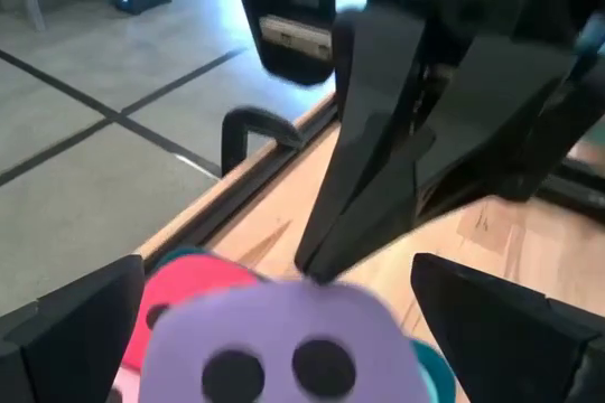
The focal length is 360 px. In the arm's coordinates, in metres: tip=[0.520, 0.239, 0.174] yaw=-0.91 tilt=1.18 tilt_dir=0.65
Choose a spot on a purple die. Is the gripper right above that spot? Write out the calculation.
Purple die: at (276, 347)
Where the gripper would land: (281, 283)
Gap right in the picture ≈ -0.003 m
Gap up in the picture ≈ -0.020 m
Picture right, in the arm's axes = (cos(yaw), sin(yaw)) = (cos(-0.91), sin(-0.91)) = (0.614, -0.790)
Picture up, in the arm's axes = (-sin(yaw), cos(yaw)) = (0.790, 0.614)
Move = gap right · picture right + gap up · picture up = -0.003 · (0.614, -0.790) + (-0.020) · (0.790, 0.614) = (-0.018, -0.010) m
New position = tip + move = (0.520, 0.239) + (-0.018, -0.010) = (0.502, 0.229) m
Distance to move = √((-0.018)² + (-0.010)²) = 0.021 m
Lined up (within 0.02 m)? 0.021 ≥ 0.02, so no
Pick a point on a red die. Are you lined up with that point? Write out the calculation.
Red die: at (193, 284)
Where the gripper would land: (281, 283)
Gap right in the picture ≈ -0.043 m
Gap up in the picture ≈ 0.056 m
Picture right, in the arm's axes = (cos(yaw), sin(yaw)) = (cos(-0.91), sin(-0.91)) = (0.614, -0.790)
Picture up, in the arm's axes = (-sin(yaw), cos(yaw)) = (0.790, 0.614)
Move = gap right · picture right + gap up · picture up = -0.043 · (0.614, -0.790) + 0.056 · (0.790, 0.614) = (0.018, 0.068) m
New position = tip + move = (0.520, 0.239) + (0.018, 0.068) = (0.538, 0.307) m
Distance to move = √(0.018² + 0.068²) = 0.070 m
Lined up (within 0.02 m)? 0.070 ≥ 0.02, so no
